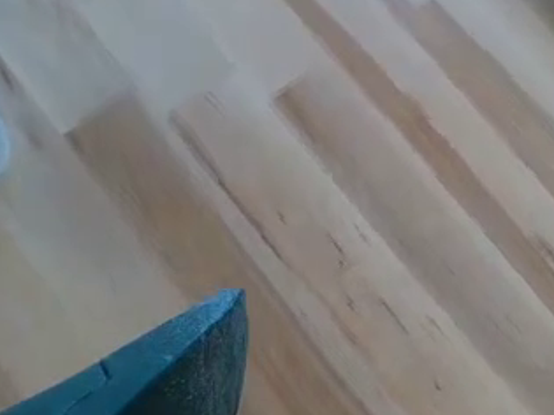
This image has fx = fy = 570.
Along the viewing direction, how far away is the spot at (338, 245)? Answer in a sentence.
From the lens, the spot at (338, 245) is about 28.2 centimeters away.
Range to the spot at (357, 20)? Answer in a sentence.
Seen from the camera, the spot at (357, 20) lies at a depth of 31.4 centimeters.
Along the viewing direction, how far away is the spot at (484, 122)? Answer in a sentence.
The range from the camera to the spot at (484, 122) is 29.9 centimeters.
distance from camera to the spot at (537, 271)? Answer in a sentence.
The camera is separated from the spot at (537, 271) by 27.7 centimeters.
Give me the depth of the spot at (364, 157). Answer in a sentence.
The distance between the lens and the spot at (364, 157) is 29.3 centimeters.
